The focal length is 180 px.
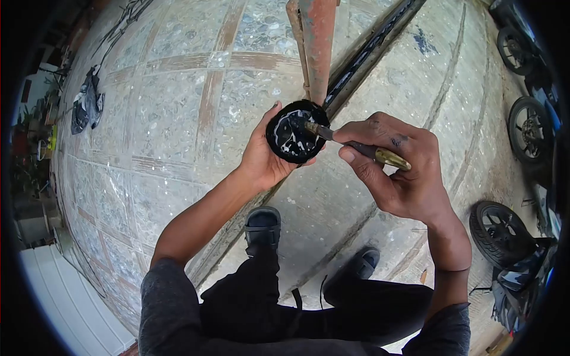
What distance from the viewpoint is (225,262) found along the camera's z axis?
23.41 inches

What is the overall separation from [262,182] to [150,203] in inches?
23.61

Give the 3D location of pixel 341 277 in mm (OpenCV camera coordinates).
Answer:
(214, 429, 629)

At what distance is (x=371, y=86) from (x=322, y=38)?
442 mm

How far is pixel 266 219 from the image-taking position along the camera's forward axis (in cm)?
53.4

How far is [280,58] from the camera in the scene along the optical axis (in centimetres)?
51.8

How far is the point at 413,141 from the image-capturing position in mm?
111

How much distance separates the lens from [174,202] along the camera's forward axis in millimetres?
581

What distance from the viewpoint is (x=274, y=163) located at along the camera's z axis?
300mm

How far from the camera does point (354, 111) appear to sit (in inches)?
21.74

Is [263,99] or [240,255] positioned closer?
[263,99]

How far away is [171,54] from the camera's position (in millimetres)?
476

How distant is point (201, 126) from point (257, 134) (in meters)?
0.39

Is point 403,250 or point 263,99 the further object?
point 403,250

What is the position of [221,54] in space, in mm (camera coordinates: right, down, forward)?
(-227, -400, 500)

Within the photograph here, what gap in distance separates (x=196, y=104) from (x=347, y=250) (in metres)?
0.74

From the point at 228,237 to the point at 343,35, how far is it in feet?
2.98

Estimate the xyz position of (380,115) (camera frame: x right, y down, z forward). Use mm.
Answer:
(79, -49, 137)

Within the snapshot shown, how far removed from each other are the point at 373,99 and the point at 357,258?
1.932 feet

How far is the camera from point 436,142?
0.373 ft
